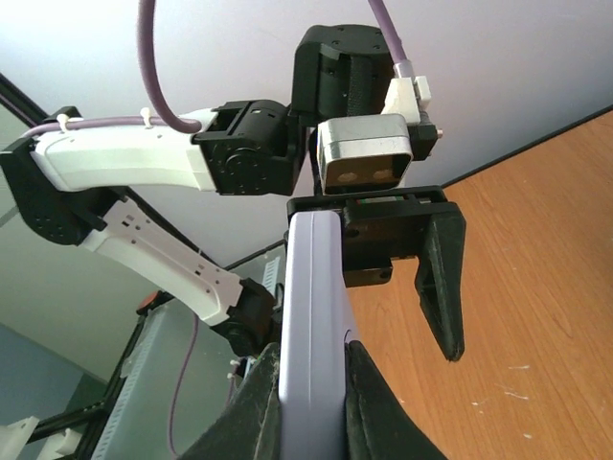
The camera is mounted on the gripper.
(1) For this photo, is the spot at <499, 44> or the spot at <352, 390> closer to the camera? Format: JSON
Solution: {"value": "spot at <352, 390>"}
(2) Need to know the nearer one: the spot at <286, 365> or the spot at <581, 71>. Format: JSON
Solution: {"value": "spot at <286, 365>"}
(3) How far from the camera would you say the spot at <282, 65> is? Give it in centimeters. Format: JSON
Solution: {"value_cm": 61.4}
